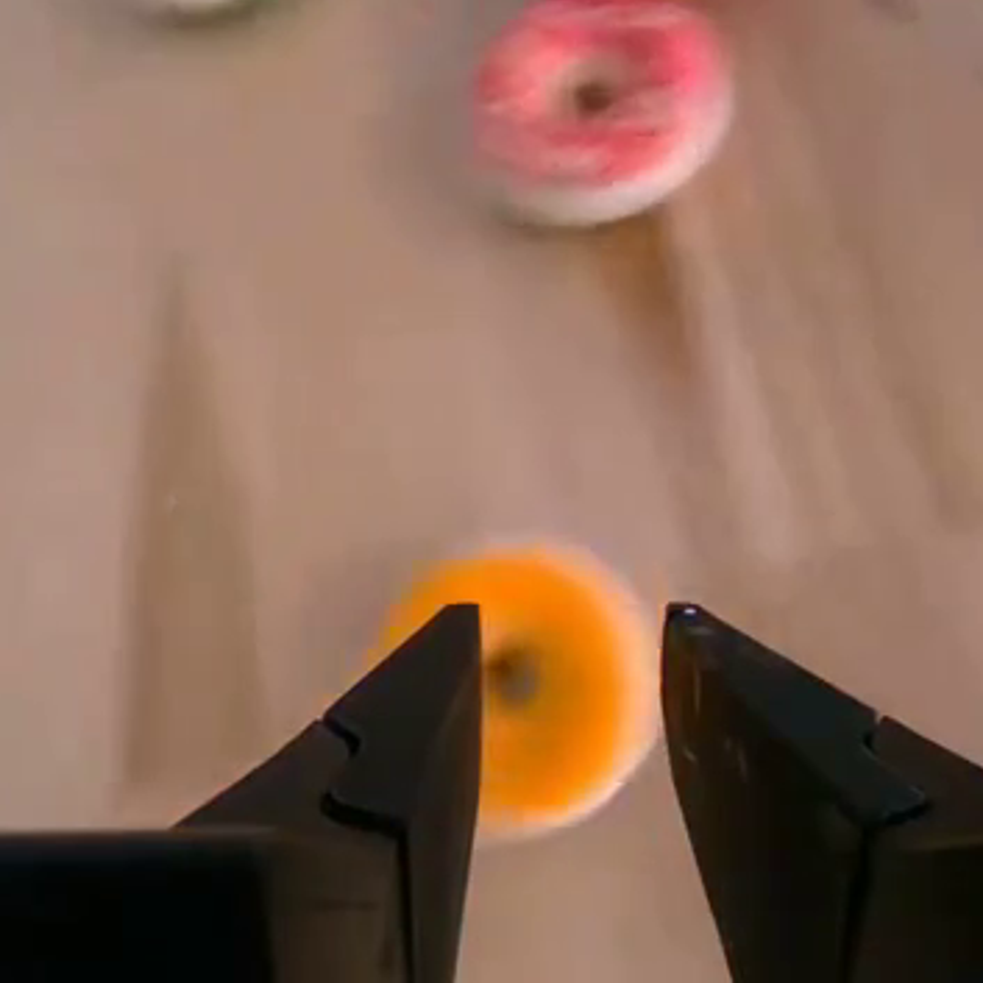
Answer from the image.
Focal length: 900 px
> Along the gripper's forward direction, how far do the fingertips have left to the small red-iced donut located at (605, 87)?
8.3 centimeters along the approach axis.
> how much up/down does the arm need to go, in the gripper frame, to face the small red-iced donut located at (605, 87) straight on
A correction of 6.6 centimeters up.
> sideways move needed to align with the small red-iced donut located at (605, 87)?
For the small red-iced donut located at (605, 87): 1.0 centimeters right.
